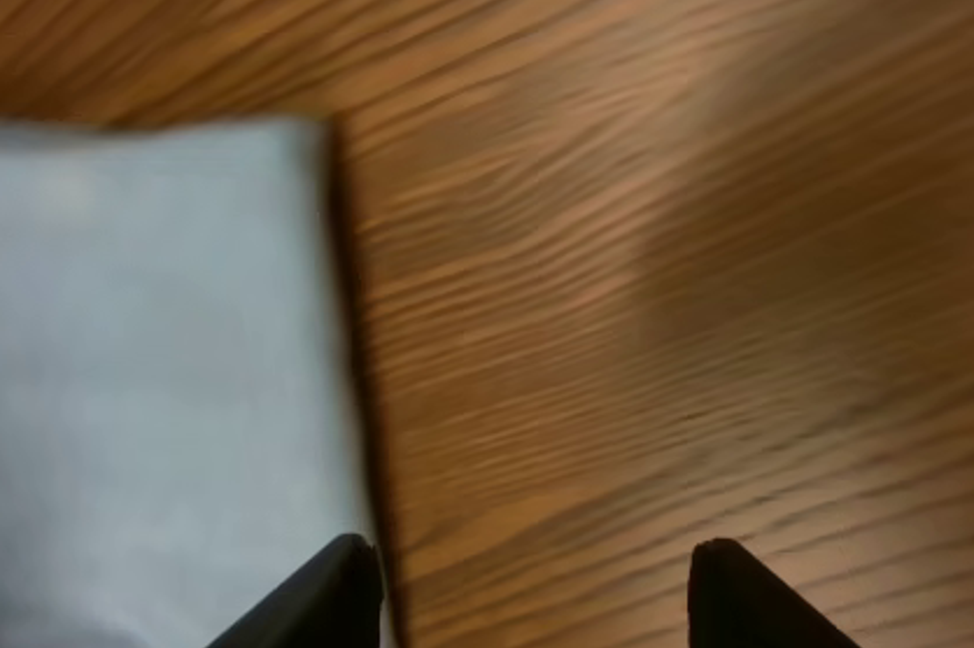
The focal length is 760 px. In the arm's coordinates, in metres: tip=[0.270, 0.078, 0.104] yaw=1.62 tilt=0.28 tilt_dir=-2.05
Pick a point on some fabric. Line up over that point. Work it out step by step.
Fabric: pixel (101, 388)
Where the gripper would land: (635, 314)
Error right in the picture ~ -0.166 m
Error up in the picture ~ -0.035 m
Picture right, in the arm's axes = (cos(yaw), sin(yaw)) = (cos(1.62), sin(1.62)) = (-0.049, 0.999)
Picture up, in the arm's axes = (-sin(yaw), cos(yaw)) = (-0.999, -0.049)
Move = error right * picture right + error up * picture up = -0.166 * (-0.049, 0.999) + (-0.035) * (-0.999, -0.049) = (0.043, -0.164) m
New position = tip + move = (0.270, 0.078) + (0.043, -0.164) = (0.313, -0.086) m
Distance to move = sqrt(0.043**2 + (-0.164)**2) = 0.170 m
Lined up before the move (within 0.02 m)? 0.170 >= 0.02, so no
